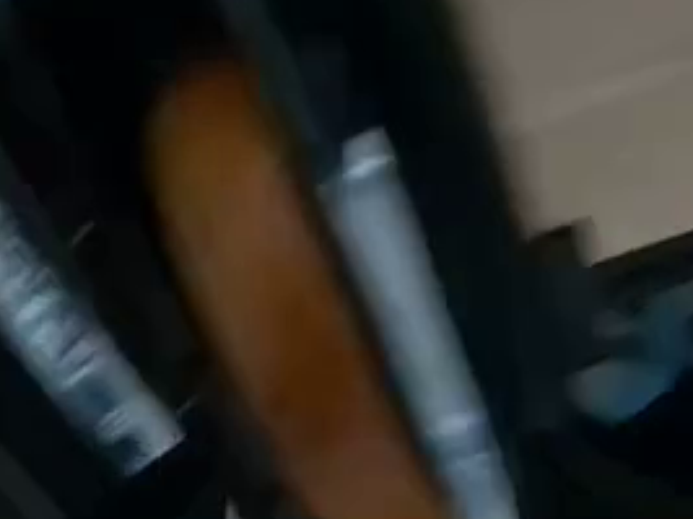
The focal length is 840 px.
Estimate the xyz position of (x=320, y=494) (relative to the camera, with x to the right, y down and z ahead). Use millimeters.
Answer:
(-4, 37, 130)

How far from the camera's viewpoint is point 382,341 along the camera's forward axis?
0.381ft

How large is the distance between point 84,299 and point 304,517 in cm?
5.4

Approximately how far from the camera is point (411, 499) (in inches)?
5.31

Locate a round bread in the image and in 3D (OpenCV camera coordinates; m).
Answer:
(289,359), at (-0.008, 0.014, 0.116)

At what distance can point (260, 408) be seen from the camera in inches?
4.72

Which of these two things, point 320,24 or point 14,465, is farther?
point 14,465

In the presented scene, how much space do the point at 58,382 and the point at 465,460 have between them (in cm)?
6.3

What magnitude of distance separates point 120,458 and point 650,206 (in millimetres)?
236

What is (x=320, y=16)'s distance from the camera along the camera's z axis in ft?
0.308

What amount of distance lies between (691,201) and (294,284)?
23.4 cm

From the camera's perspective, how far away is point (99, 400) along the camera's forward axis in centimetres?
11.2

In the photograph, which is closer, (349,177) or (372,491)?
(349,177)

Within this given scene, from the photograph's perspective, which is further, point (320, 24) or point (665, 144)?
point (665, 144)

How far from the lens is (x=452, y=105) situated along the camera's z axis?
0.101 metres

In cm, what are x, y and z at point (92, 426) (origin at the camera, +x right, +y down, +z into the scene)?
(-3.6, 2.4, 11.6)

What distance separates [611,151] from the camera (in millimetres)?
289

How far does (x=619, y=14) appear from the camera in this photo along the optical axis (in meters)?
0.265
